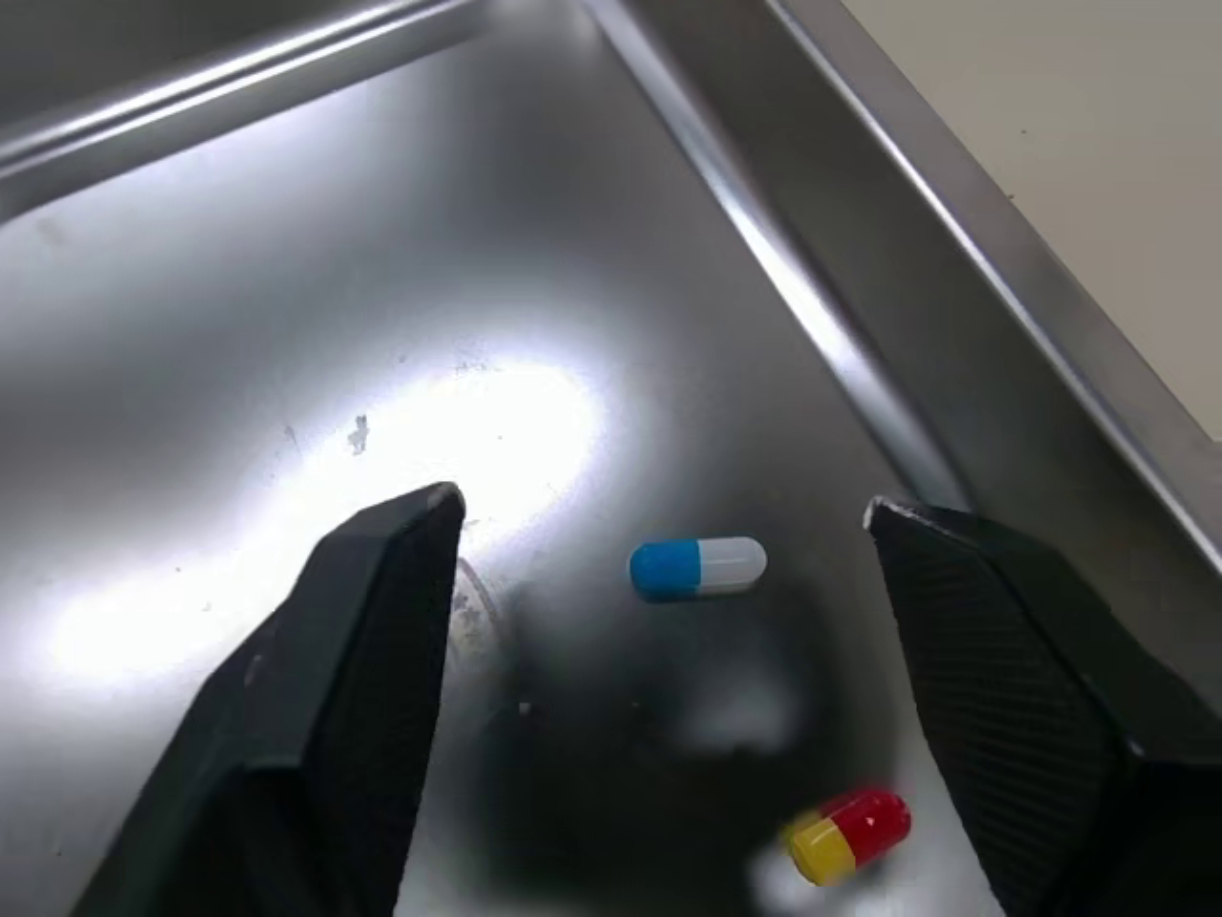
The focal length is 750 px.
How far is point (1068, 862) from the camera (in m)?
0.06
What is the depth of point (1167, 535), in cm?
10.1
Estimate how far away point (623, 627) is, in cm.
12.3
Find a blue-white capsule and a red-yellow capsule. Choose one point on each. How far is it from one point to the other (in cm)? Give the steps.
Blue-white capsule: pixel (697, 566), depth ≈ 12.2 cm
Red-yellow capsule: pixel (844, 833), depth ≈ 10.3 cm
Gap in the image plane ≈ 4.0 cm
Depth gap = 12.2 - 10.3 = 1.9 cm
Straight-line distance = √(gap in the image plane² + depth gap²) = √(4.0² + 1.9²) = 4.4 cm
